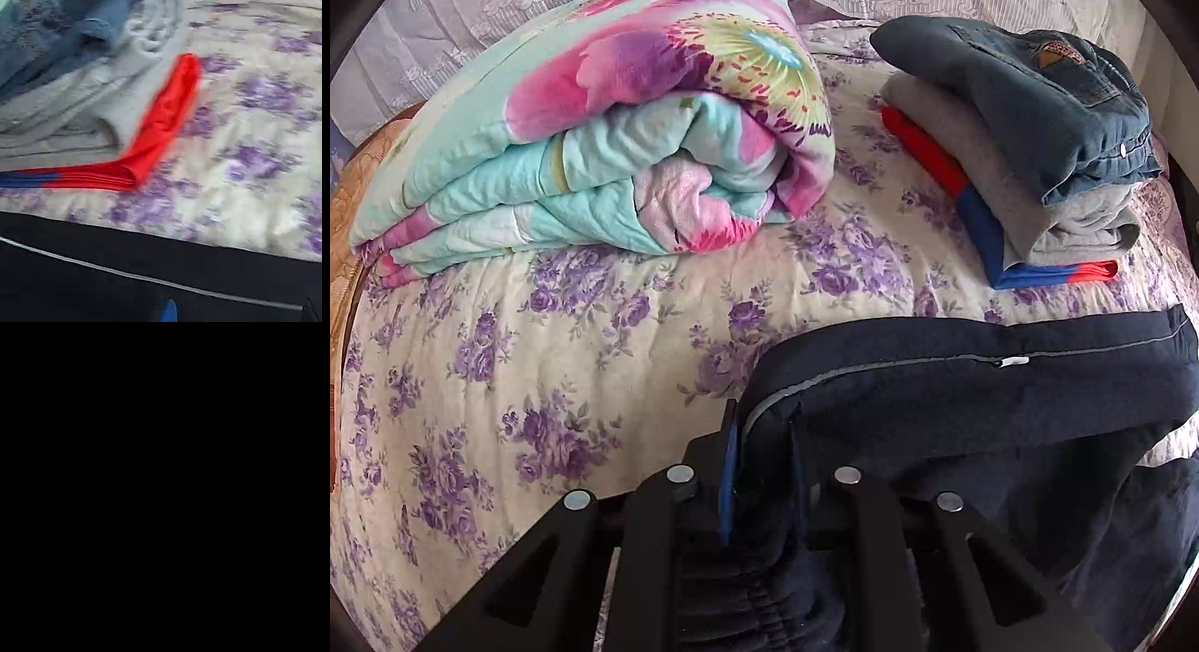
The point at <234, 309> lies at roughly 185 millimeters from the camera.
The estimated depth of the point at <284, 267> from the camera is 195 millimeters.
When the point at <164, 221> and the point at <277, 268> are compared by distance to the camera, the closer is the point at <277, 268>.
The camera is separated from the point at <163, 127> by 279 millimeters.
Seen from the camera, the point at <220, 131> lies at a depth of 285 millimeters.
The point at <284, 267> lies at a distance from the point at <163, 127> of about 152 millimeters.
